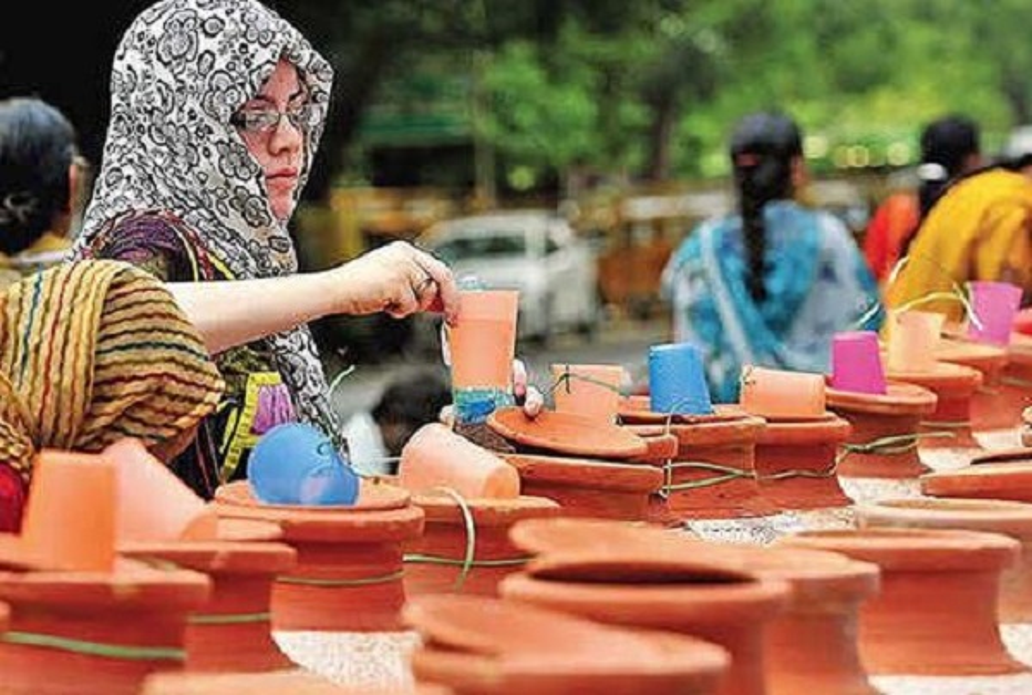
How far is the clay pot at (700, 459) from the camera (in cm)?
551.1
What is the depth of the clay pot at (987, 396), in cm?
746.2
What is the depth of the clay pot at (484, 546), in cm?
441.8
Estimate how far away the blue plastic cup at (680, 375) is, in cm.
574.5
